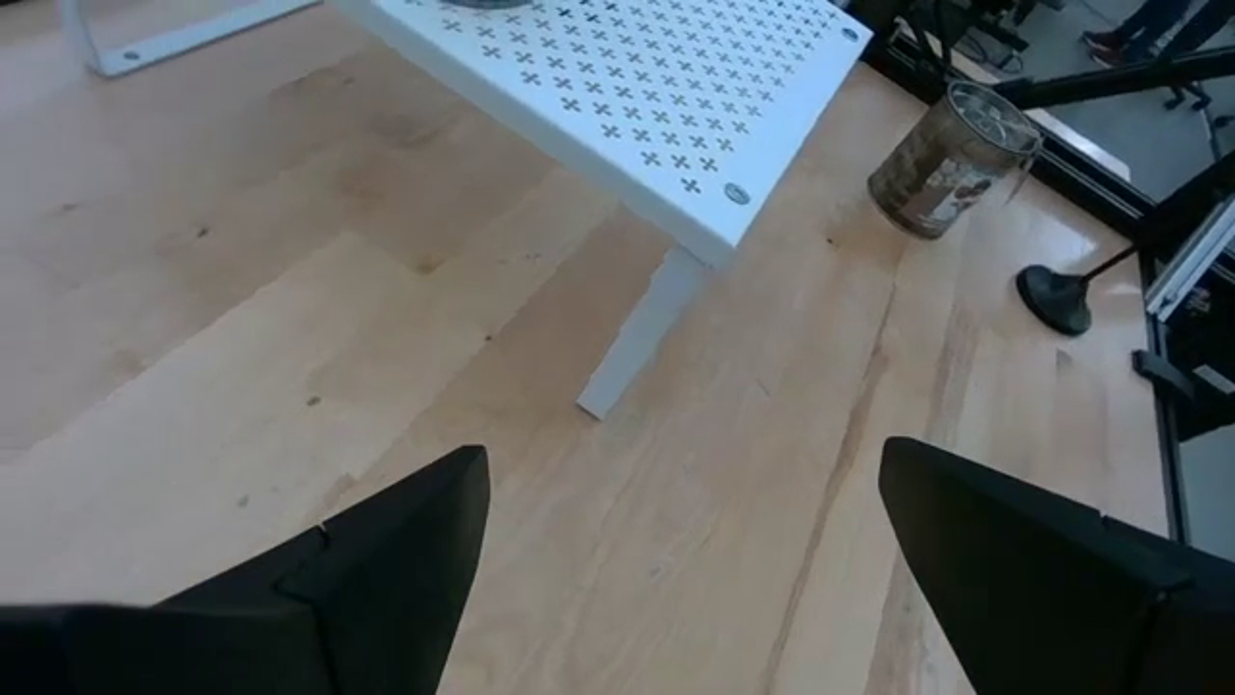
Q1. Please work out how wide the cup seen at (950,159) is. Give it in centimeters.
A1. 7.0 centimeters

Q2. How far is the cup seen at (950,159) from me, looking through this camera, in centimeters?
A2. 44.4 centimeters

